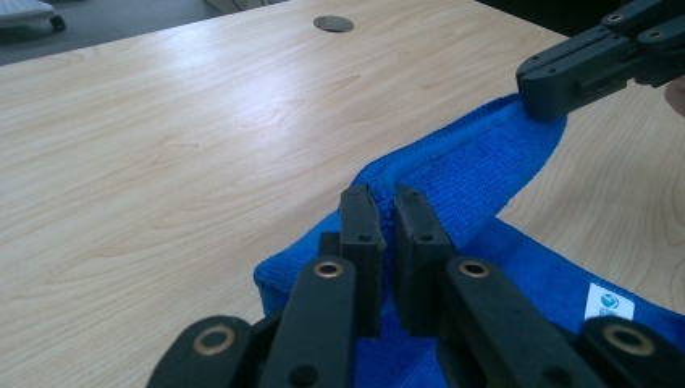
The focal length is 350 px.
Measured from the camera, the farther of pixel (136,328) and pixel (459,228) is pixel (136,328).
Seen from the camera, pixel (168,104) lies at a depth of 28.2 cm.
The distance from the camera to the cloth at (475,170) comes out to 12.8 cm.
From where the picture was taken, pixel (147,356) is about 15.7 cm away.
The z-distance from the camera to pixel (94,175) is 22.5 cm.
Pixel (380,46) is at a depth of 39.1 cm.
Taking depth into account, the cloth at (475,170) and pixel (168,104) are 25.3 cm apart.
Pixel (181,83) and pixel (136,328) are 21.7 cm apart.
